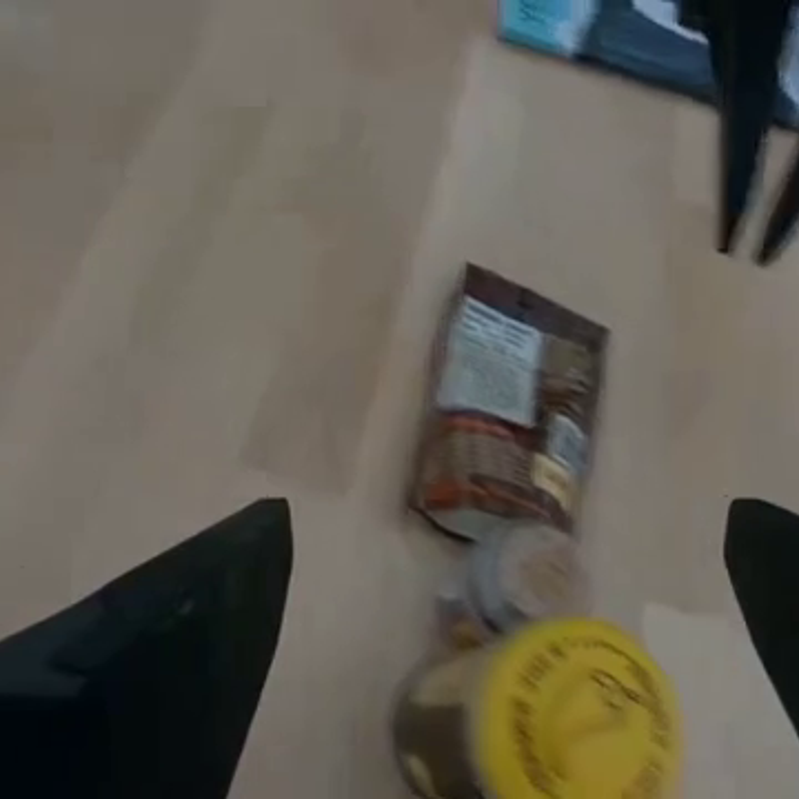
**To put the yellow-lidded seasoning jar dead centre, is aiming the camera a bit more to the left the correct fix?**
no

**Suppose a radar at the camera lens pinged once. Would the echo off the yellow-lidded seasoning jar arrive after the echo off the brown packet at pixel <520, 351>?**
no

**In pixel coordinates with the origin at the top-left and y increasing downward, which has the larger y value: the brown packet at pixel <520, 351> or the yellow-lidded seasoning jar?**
the yellow-lidded seasoning jar

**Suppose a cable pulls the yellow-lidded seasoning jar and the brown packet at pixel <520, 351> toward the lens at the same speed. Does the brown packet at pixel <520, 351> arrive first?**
no

